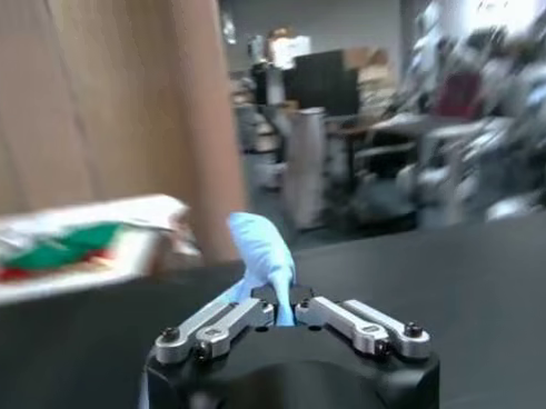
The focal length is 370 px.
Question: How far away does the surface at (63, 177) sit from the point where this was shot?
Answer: Maybe 171.2cm.

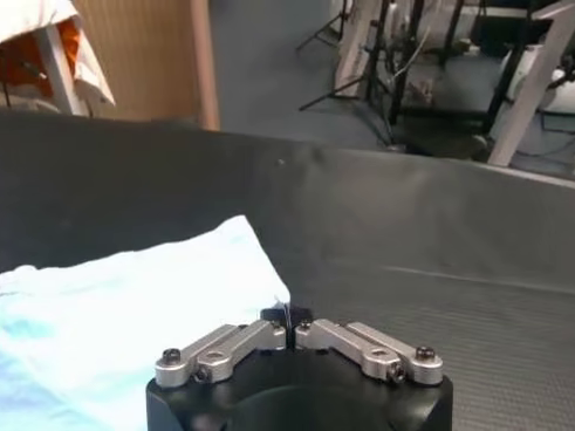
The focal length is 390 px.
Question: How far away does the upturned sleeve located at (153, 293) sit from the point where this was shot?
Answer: Maybe 24.6cm.

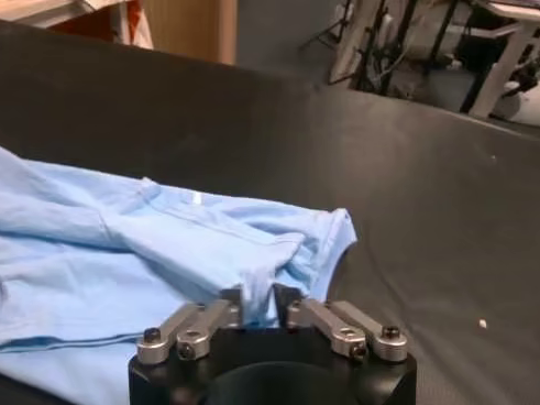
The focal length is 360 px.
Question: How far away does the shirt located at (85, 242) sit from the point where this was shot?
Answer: Maybe 27.3cm.

